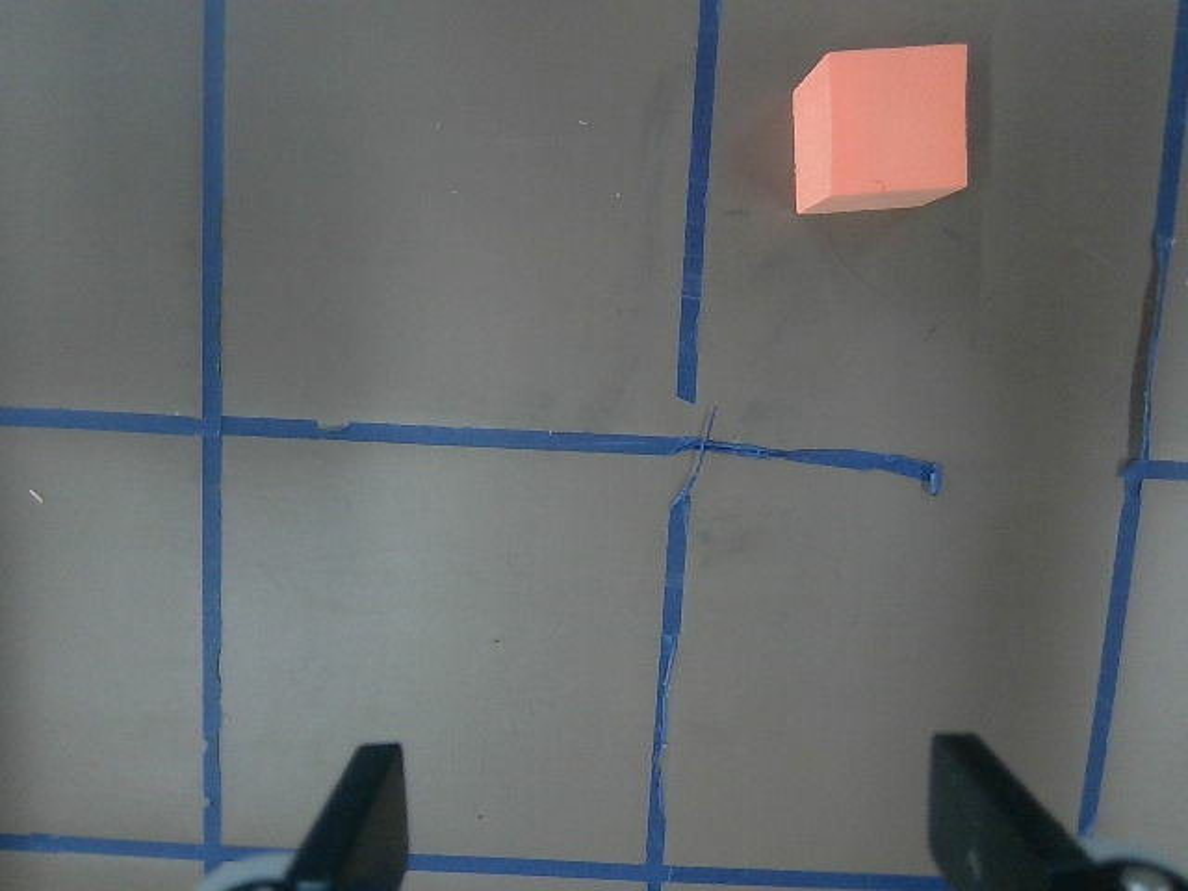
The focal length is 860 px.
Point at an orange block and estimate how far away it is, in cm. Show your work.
Location: (877, 112)
Endpoints: (795, 131), (966, 126)
Apparent span = sqrt((966 - 795)**2 + (131 - 126)**2) = 171 px
Real span ~ 7.8 cm
Distance = focal length * real span / apparent span = 860 * 7.8 / 171 = 39.2 cm
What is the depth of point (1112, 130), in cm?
42.9
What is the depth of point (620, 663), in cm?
46.3
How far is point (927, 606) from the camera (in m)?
0.46
